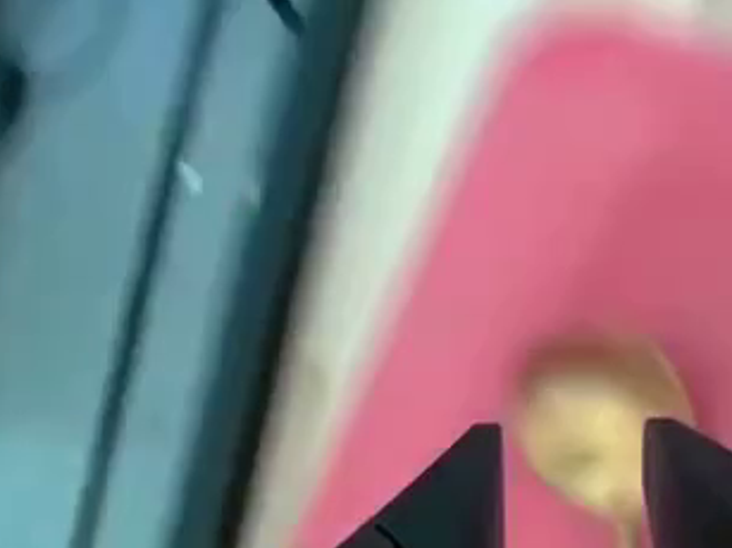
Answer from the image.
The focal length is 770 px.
### Please report the distance between the lens and the brown spoon. Use inches.
7.5 inches

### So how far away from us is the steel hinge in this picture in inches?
Not in view

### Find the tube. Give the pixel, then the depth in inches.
Not in the image

